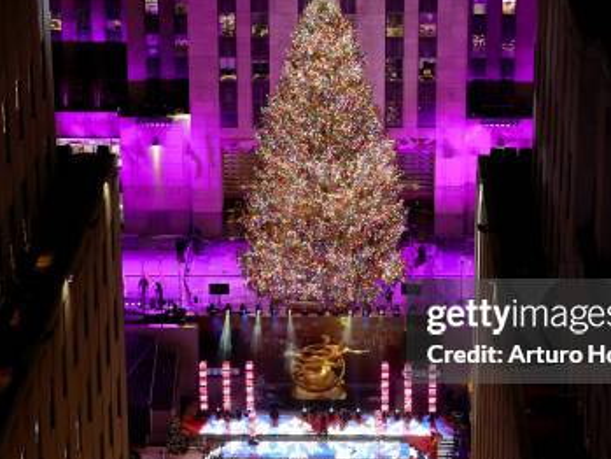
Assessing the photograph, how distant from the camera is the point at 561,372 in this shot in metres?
56.0

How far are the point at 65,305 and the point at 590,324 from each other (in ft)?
53.3

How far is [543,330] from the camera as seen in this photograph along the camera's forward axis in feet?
187

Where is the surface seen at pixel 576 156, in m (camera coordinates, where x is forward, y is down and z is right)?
(53.47, -2.05, 7.67)

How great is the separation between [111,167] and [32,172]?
6036mm

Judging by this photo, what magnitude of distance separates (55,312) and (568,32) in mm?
17254

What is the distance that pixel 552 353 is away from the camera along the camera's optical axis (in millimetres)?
56113

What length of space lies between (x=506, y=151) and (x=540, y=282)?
15678 mm

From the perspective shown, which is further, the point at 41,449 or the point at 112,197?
the point at 112,197

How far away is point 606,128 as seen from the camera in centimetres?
5018

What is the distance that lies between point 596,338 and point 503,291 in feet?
36.7

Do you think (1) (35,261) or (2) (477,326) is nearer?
(1) (35,261)

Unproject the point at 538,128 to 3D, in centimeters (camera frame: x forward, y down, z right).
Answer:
(6745, -359, 830)

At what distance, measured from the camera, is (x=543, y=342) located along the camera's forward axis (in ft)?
189

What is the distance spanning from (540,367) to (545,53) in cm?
1390

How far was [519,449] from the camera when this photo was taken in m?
53.1

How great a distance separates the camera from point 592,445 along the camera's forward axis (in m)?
50.7

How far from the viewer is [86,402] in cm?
6157

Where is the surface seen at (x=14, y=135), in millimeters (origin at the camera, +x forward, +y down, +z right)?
(57403, -2841, -8815)

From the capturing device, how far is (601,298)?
50.1 m

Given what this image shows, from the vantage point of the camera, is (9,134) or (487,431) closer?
(9,134)
